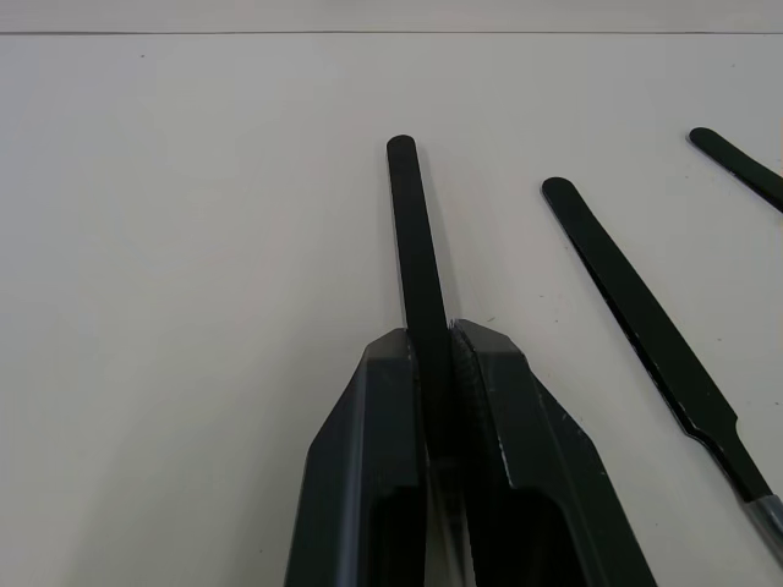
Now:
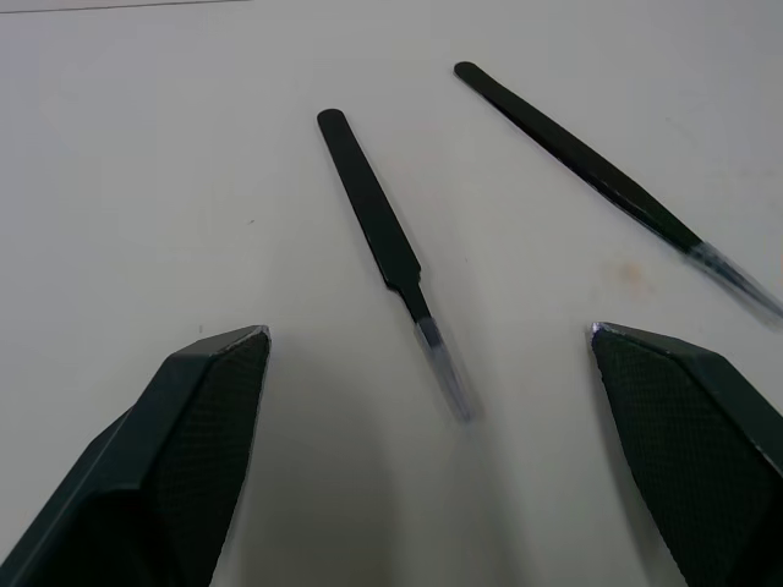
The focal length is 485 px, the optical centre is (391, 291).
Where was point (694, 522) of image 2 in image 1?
on the gripper
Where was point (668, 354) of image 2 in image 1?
on the gripper
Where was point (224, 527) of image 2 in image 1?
on the gripper
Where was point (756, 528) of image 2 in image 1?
on the gripper
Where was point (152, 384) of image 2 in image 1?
on the gripper
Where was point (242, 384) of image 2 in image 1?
on the gripper
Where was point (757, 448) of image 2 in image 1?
on the gripper
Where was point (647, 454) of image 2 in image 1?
on the gripper
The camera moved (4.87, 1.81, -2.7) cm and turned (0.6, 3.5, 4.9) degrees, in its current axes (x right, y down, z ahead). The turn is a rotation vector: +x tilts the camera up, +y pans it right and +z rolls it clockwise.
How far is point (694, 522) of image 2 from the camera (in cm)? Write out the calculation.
Same point in image 1: it moves with the camera, so can't triangulate
Depth by eye: about 6.8 cm
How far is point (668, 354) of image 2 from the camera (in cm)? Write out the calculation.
Same point in image 1: it moves with the camera, so can't triangulate
Depth by eye: about 7.4 cm
